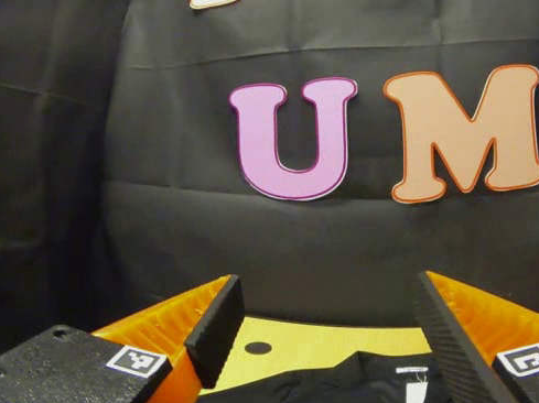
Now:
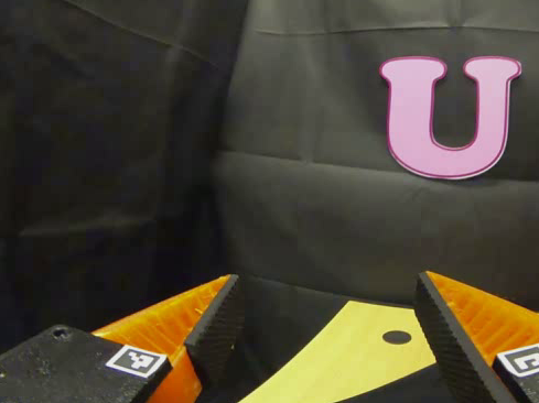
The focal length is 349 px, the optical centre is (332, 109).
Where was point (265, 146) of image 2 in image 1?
[139, 175]
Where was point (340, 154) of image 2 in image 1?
[202, 180]
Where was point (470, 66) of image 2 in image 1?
[308, 89]
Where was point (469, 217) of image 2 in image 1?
[318, 239]
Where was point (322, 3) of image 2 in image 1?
[183, 36]
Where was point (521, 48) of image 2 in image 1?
[363, 66]
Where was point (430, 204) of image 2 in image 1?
[284, 224]
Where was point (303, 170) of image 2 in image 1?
[168, 198]
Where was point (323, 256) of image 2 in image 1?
[196, 278]
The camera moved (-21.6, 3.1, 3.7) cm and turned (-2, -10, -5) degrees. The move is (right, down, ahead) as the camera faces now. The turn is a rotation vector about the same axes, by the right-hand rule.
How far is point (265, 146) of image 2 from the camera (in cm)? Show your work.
In image 1: (139, 175)
Lens distortion: too large to triangulate
Estimated depth ~ 88.6 cm
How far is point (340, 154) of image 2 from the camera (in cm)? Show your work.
In image 1: (202, 180)
Lens distortion: too large to triangulate
Estimated depth ~ 80.2 cm
